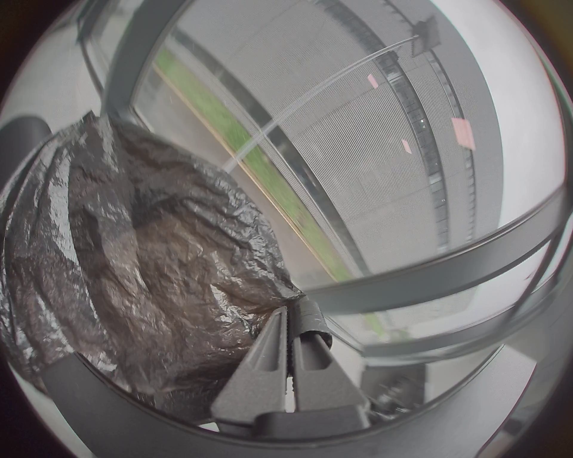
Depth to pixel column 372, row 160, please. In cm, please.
38.5 cm
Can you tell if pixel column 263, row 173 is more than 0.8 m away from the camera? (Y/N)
N
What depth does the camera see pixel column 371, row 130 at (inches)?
13.2 in
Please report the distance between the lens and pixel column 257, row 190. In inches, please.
21.7 in
